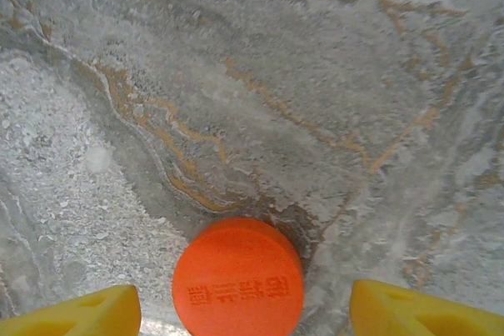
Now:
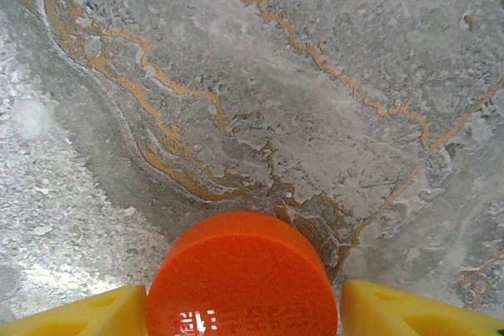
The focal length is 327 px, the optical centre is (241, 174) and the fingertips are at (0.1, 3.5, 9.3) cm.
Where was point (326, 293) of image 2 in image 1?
[295, 270]
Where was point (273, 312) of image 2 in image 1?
[258, 285]
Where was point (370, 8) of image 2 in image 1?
[317, 77]
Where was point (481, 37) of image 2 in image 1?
[396, 92]
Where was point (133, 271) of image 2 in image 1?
[164, 264]
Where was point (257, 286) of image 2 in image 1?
[246, 267]
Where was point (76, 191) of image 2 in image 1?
[125, 207]
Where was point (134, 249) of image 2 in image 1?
[164, 248]
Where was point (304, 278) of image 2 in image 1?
[279, 260]
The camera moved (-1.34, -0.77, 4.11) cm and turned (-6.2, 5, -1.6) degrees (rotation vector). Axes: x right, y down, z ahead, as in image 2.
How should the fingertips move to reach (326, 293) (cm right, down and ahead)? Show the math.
In image 1: (295, 270)
Lens distortion: small
Corrected for the turn = (295, 270) rotated by (6.2, -5, 1.6) degrees = (263, 233)
Shift in x = 263 - 326 = -63 px
Pixels from centre = 263 - 241 = 22 px
Depth = (focal length * move right - pixels from centre * move ahead) / shift = (327 * (-1.34) - 22 * 4.11) / (-63) = (-438.18 - 90.42) / (-63) = -528.6 / (-63) = 8.4 cm
Right of the camera = (x - centre x) * depth / focal length = (326 - 241) * 8.4 / 327 = 2.2 cm
Down from the camera = (y - centre y) * depth / focal length = (293 - 174) * 8.4 / 327 = 3.1 cm
Offset = (right, down, depth) - fingertips = (2.2, 3.1, 8.4) - (0.1, 3.5, 9.3) = (2.1, -0.4, -0.9) cm
Between the fingers? maybe
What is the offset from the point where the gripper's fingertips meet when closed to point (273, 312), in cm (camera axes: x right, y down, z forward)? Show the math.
In image 1: (258, 285)
Lens distortion: small
Corrected for the turn = (258, 285) rotated by (6.2, -5, 1.6) degrees = (227, 247)
Shift in y = 247 - 312 = -65 px
Pixels from centre = 247 - 174 = 73 px
Depth = (focal length * move down - pixels from centre * move ahead) / shift = (327 * (-0.77) - 73 * 4.11) / (-65) = (-251.79 - 300.03) / (-65) = -551.82 / (-65) = 8.5 cm
Right of the camera = (x - centre x) * depth / focal length = (273 - 241) * 8.5 / 327 = 0.8 cm
Down from the camera = (y - centre y) * depth / focal length = (312 - 174) * 8.5 / 327 = 3.6 cm
Offset = (right, down, depth) - fingertips = (0.8, 3.6, 8.5) - (0.1, 3.5, 9.3) = (0.7, 0.1, -0.8) cm
Between the fingers? yes
